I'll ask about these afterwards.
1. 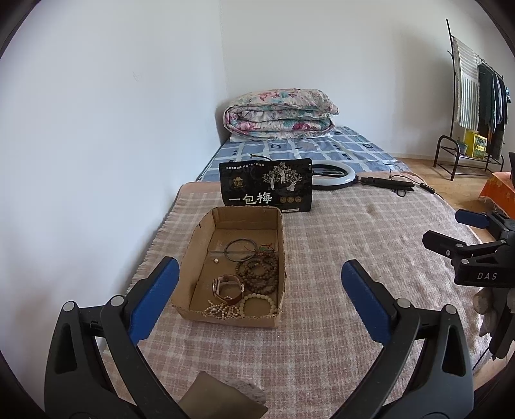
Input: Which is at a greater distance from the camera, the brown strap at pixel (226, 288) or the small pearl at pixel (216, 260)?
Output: The small pearl.
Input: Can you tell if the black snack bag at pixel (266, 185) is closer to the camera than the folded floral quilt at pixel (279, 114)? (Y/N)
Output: Y.
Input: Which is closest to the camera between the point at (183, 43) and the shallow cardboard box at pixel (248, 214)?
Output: The shallow cardboard box at pixel (248, 214).
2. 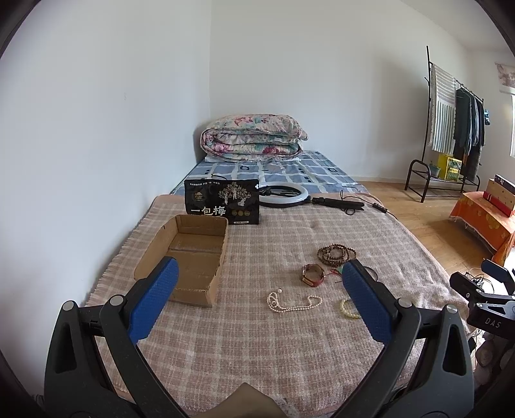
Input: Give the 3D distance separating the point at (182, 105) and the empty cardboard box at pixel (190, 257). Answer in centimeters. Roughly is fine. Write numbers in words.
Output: Ninety centimetres.
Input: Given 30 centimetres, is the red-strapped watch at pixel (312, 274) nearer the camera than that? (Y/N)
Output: N.
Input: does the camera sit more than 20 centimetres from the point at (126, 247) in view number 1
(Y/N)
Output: Y.
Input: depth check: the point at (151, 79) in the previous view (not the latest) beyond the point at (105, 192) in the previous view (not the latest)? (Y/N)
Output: Y.
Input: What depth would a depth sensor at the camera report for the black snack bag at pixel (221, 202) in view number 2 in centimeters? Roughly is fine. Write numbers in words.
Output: Sixty-one centimetres.
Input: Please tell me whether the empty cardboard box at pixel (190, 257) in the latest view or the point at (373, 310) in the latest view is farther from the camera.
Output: The empty cardboard box at pixel (190, 257) in the latest view.
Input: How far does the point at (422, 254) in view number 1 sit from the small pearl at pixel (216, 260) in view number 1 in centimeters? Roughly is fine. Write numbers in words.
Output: Forty-eight centimetres.
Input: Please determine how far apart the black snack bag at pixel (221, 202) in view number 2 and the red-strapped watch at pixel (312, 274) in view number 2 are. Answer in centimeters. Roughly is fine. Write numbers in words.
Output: Thirty-five centimetres.
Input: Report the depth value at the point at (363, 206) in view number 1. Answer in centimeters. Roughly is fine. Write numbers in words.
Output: Fifty-two centimetres.
